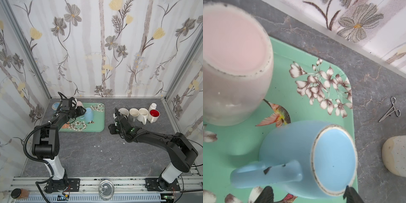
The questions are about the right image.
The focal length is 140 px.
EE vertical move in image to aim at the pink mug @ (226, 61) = Up.
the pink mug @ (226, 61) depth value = 3.6 inches.
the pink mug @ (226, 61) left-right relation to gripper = Left.
